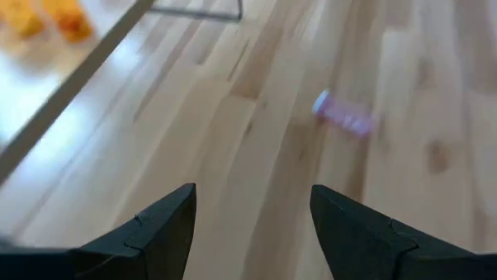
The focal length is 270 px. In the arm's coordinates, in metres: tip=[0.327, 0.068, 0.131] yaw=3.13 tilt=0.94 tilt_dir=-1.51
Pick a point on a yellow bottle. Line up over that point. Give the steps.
Yellow bottle: pixel (72, 16)
Where the gripper would land: (264, 267)
Error right in the image: about -0.114 m
Error up in the image: about 0.123 m
Image right, in the arm's axes = (cos(yaw), sin(yaw)) = (cos(3.13), sin(3.13)) = (-1.000, 0.012)
Image up, in the arm's axes = (-sin(yaw), cos(yaw)) = (-0.012, -1.000)
Move = error right * image right + error up * image up = -0.114 * (-1.000, 0.012) + 0.123 * (-0.012, -1.000) = (0.113, -0.124) m
Target = tip + move = (0.327, 0.068) + (0.113, -0.124) = (0.440, -0.056) m
Length of the move = sqrt(0.113^2 + (-0.124)^2) = 0.168 m
Lined up before the move (within 0.02 m)? 0.168 >= 0.02, so no
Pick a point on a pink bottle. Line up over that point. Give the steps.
Pink bottle: pixel (345, 114)
Where the gripper would land: (264, 267)
Error right in the image: about 0.100 m
Error up in the image: about 0.157 m
Image right, in the arm's axes = (cos(yaw), sin(yaw)) = (cos(3.13), sin(3.13)) = (-1.000, 0.012)
Image up, in the arm's axes = (-sin(yaw), cos(yaw)) = (-0.012, -1.000)
Move = error right * image right + error up * image up = 0.100 * (-1.000, 0.012) + 0.157 * (-0.012, -1.000) = (-0.102, -0.156) m
Target = tip + move = (0.327, 0.068) + (-0.102, -0.156) = (0.225, -0.088) m
Length of the move = sqrt((-0.102)^2 + (-0.156)^2) = 0.186 m
Lined up before the move (within 0.02 m)? 0.186 >= 0.02, so no
